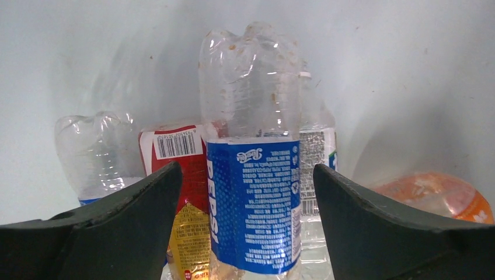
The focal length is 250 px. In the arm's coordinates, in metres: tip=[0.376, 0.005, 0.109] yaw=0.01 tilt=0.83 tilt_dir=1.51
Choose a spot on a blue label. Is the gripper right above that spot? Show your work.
Blue label: pixel (253, 169)
Spot straight below the gripper: (245, 170)
Offset right in the image ~ 0.004 m
Offset up in the image ~ 0.002 m
Image right, in the arm's axes = (cos(yaw), sin(yaw)) = (cos(0.01), sin(0.01)) = (1.000, 0.010)
Image up, in the arm's axes = (-sin(yaw), cos(yaw)) = (-0.010, 1.000)
Move = offset right * image right + offset up * image up = 0.004 * (1.000, 0.010) + 0.002 * (-0.010, 1.000) = (0.004, 0.002) m
Goal = tip + move = (0.376, 0.005) + (0.004, 0.002) = (0.380, 0.007) m
Length of the move = sqrt(0.004**2 + 0.002**2) = 0.004 m
Lined up (within 0.02 m)? 0.004 < 0.02, so yes
